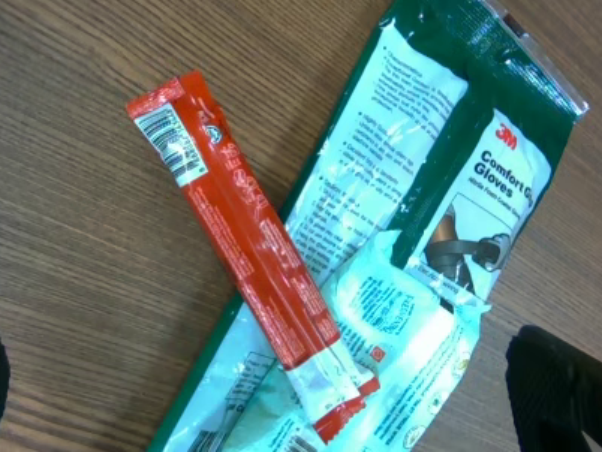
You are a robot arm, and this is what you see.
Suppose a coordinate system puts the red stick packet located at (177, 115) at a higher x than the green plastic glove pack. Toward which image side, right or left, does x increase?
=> left
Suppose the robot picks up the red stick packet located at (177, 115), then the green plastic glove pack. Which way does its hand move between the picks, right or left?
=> right
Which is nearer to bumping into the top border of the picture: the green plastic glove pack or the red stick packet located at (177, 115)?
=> the red stick packet
